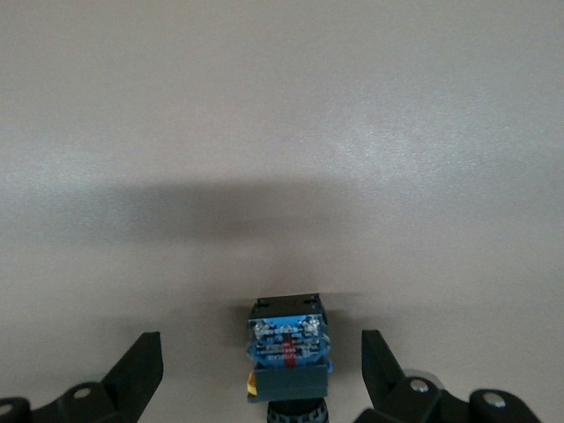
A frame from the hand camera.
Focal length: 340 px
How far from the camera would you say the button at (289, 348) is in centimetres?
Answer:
15cm.
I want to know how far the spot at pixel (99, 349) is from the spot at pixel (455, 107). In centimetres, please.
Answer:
22cm.
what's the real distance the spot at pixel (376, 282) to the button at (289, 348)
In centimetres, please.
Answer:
5cm.
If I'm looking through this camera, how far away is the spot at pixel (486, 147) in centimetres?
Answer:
16cm.
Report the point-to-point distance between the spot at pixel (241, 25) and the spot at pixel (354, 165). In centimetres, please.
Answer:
9cm.
